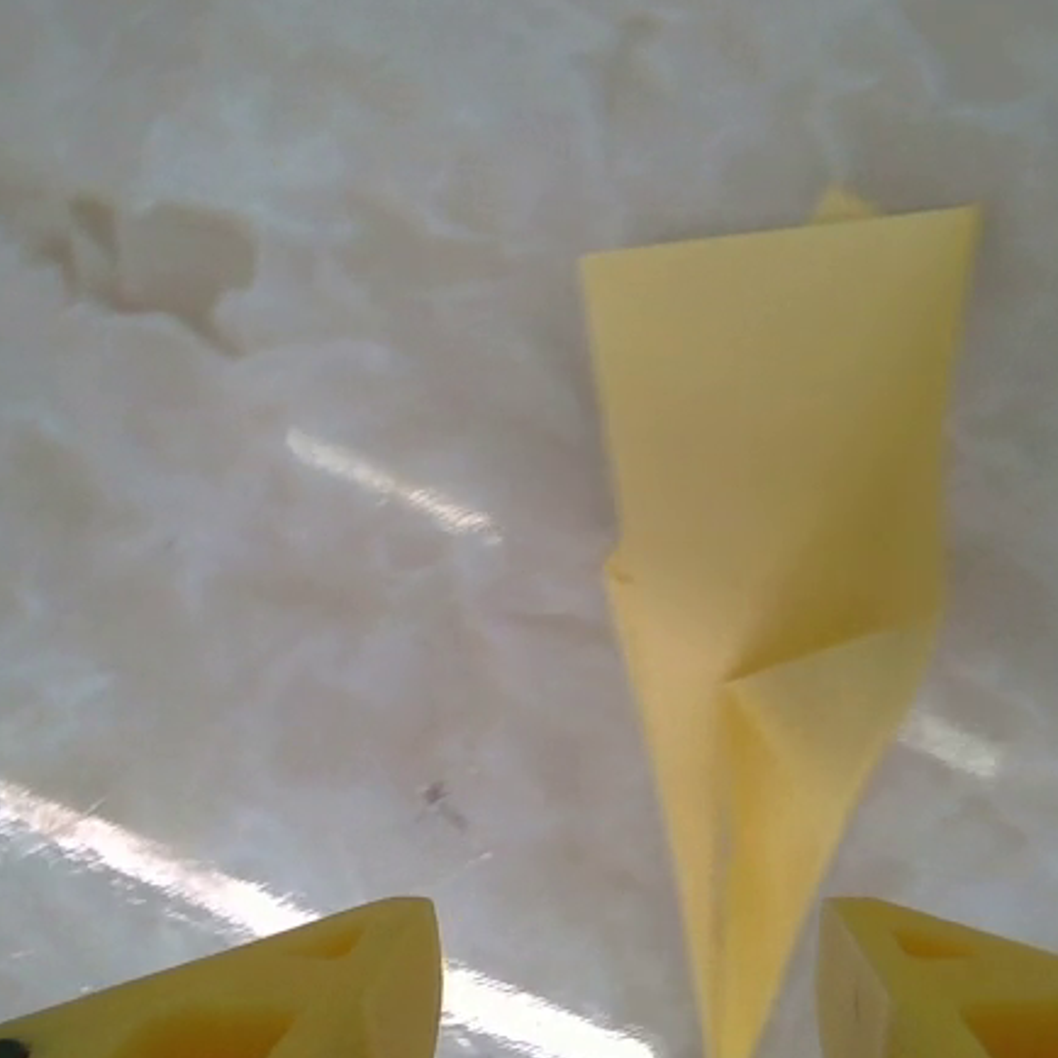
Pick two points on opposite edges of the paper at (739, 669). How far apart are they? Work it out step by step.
Actual span ≈ 18.3 cm
Edges: (704, 1047), (781, 231)
Apparent span = √((781 − 704)² + (1047 − 231)²) = 820 px
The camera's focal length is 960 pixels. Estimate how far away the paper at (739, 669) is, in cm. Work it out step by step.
Depth = focal length × actual span ÷ apparent span = 960 × 18.3 ÷ 820 = 21.4 cm
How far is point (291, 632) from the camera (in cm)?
20.5
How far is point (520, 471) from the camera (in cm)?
20.6
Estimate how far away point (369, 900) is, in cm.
20.9
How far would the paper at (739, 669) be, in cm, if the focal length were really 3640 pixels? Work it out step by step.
Depth = focal length × actual span ÷ apparent span = 3640 × 18.3 ÷ 820 = 81.2 cm
